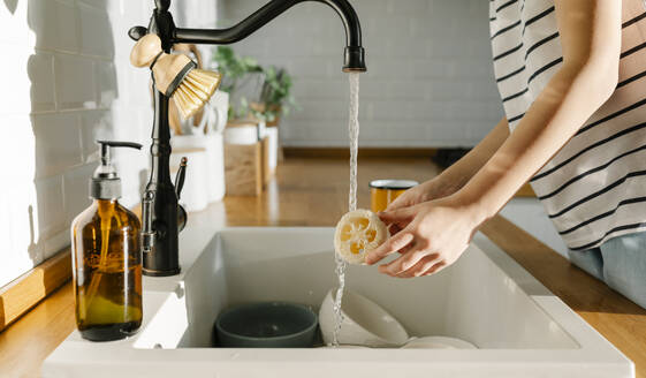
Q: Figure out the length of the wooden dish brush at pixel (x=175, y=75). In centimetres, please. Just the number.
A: 10.1
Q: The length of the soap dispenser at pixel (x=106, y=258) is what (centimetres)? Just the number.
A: 20.2
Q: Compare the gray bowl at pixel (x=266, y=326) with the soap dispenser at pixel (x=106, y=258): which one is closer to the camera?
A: soap dispenser
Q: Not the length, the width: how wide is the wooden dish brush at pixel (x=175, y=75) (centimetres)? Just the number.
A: 4.8
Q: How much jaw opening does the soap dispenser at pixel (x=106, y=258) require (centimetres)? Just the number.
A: 6.8
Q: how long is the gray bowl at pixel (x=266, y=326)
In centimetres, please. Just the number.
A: 14.2
